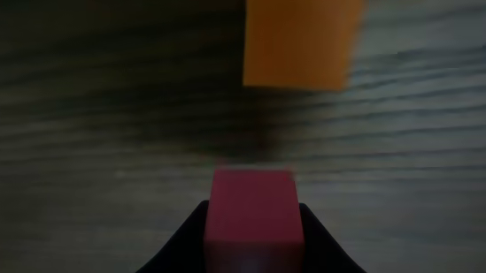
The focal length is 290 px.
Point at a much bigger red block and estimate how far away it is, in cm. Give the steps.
Location: (254, 243)
Endpoints: (206, 221), (300, 221)
Span in the image = 300 - 206 = 94 px
Physical span ≈ 2.5 cm
Depth = focal length × physical span / span in the image = 290 × 2.5 / 94 = 7.7 cm
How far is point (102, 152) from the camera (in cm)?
12.6
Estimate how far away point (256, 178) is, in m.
0.09
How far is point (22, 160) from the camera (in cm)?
13.2
